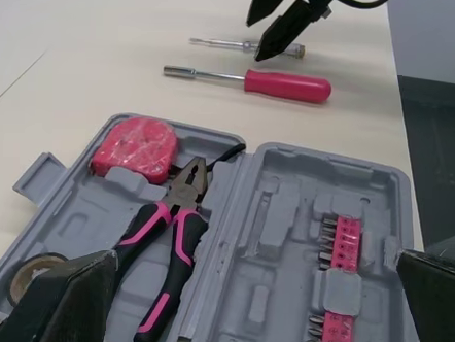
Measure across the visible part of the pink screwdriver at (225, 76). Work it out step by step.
True size: about 18.3 cm
Endpoints: (164, 68), (331, 92)
Apparent size = sqrt((331 - 164)^2 + (92 - 68)^2) = 169 px
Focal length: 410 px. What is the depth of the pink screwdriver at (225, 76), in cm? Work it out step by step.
Distance from the camera = focal length * true size / apparent size = 410 * 18.3 / 169 = 44.4 cm
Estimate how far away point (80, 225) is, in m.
0.28
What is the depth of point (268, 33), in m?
0.44
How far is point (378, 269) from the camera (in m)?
0.26
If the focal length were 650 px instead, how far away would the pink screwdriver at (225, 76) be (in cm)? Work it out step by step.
Distance from the camera = focal length * true size / apparent size = 650 * 18.3 / 169 = 70.4 cm
